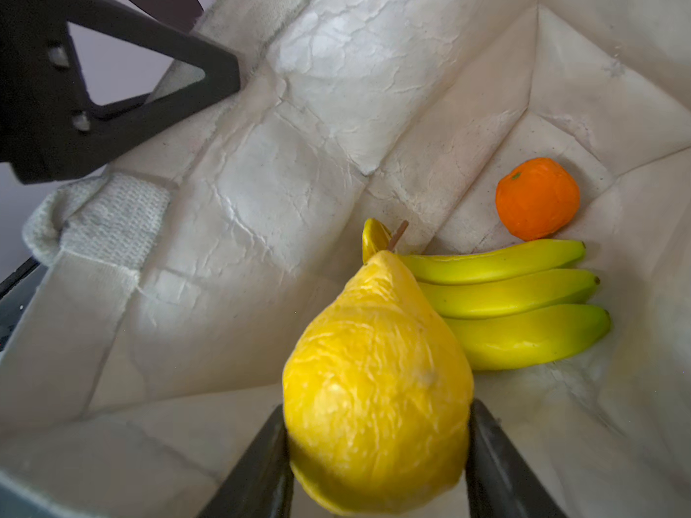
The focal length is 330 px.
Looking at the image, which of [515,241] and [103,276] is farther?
[515,241]

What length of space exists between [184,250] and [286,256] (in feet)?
0.178

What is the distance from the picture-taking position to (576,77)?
0.724 ft

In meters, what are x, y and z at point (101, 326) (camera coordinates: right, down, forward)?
(-0.099, 0.025, 0.150)

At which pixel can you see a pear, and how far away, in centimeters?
(378, 384), 7.9 centimeters

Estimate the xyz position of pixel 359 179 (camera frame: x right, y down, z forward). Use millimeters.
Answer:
(11, -56, 239)

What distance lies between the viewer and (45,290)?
0.457 ft

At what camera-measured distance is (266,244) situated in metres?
0.195

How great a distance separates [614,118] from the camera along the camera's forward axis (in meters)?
0.220

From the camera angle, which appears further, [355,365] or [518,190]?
[518,190]

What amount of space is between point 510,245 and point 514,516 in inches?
10.97

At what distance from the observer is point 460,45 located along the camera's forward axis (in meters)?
0.181

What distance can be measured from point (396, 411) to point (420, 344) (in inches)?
0.61

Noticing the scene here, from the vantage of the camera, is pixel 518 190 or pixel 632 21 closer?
pixel 632 21

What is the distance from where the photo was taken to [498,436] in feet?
0.249

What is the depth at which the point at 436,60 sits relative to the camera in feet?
0.597

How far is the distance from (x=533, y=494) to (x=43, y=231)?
179 mm

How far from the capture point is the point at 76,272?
0.145 m
